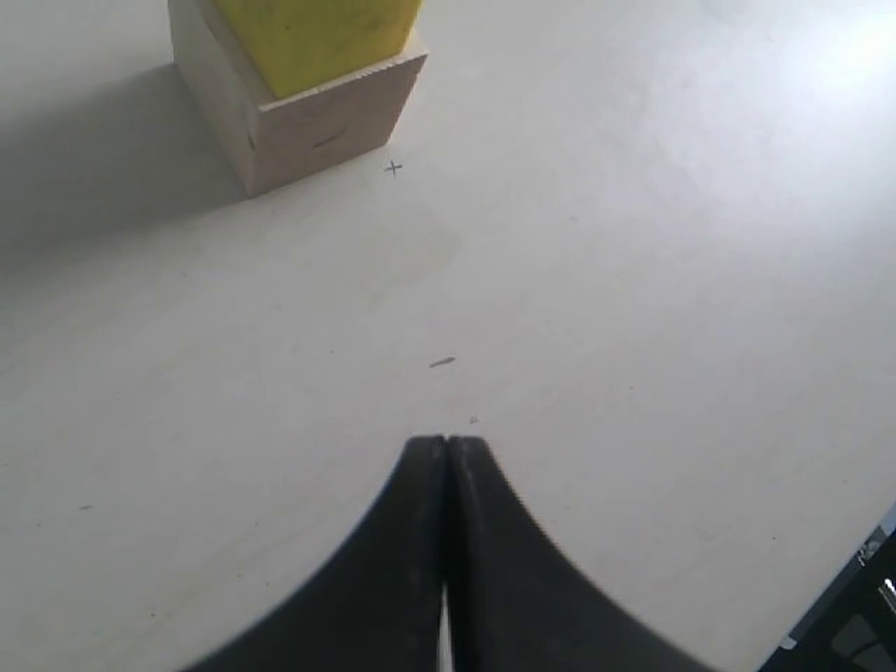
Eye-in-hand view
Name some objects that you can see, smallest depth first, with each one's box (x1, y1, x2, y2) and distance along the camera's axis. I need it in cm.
1. yellow block: [216, 0, 421, 98]; 24.3 cm
2. wooden box: [169, 0, 427, 196]; 28.9 cm

